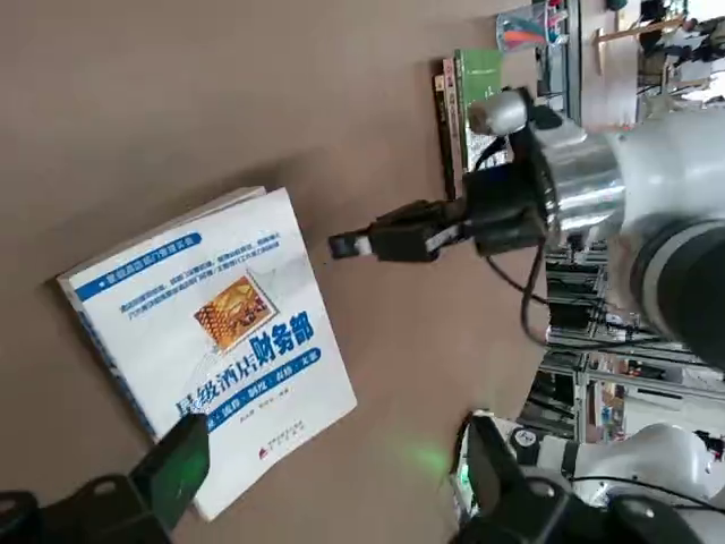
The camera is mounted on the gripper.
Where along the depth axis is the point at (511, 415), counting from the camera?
114.5 centimetres
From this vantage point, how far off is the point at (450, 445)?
82.4 centimetres
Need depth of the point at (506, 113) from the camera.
32.7 centimetres
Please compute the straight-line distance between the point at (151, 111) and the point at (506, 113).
26.6 centimetres
